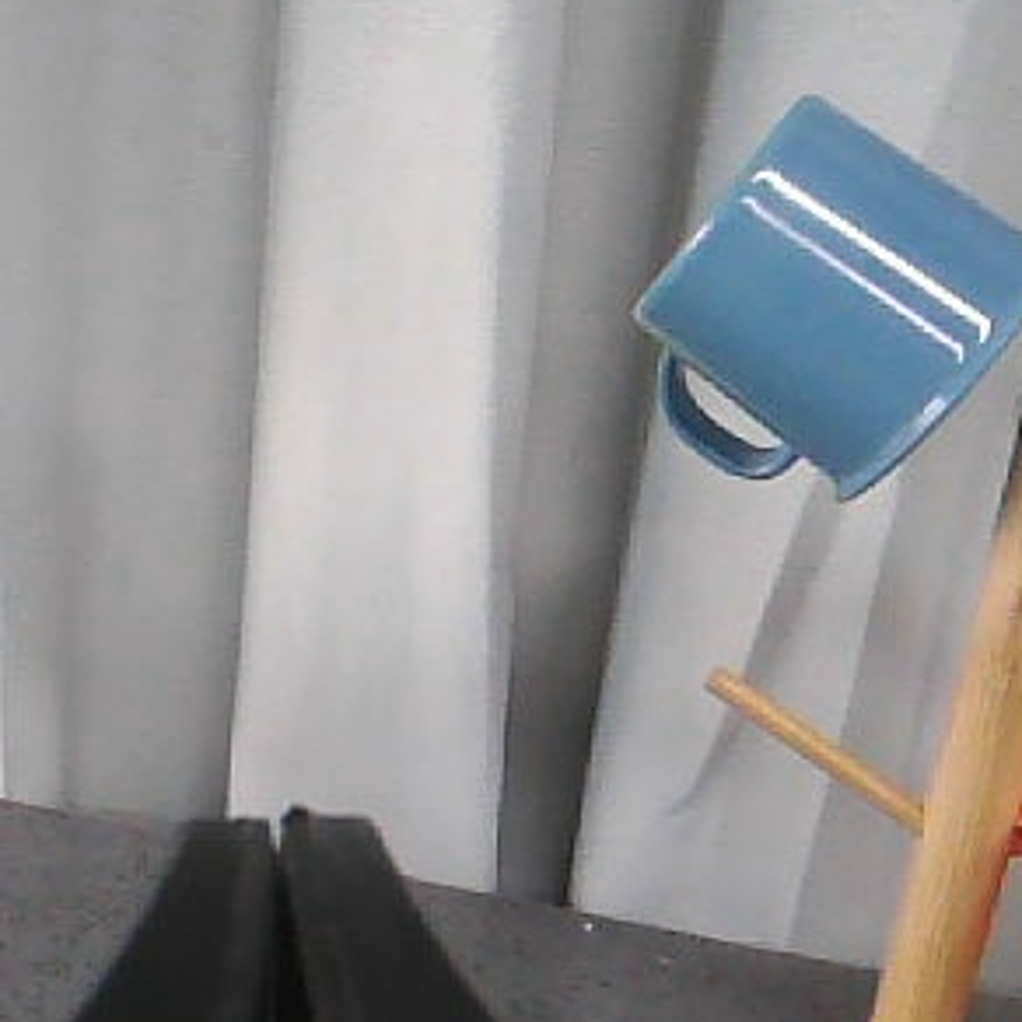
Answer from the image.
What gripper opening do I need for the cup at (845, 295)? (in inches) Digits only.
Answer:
2.6
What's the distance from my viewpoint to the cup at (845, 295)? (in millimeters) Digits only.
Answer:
372
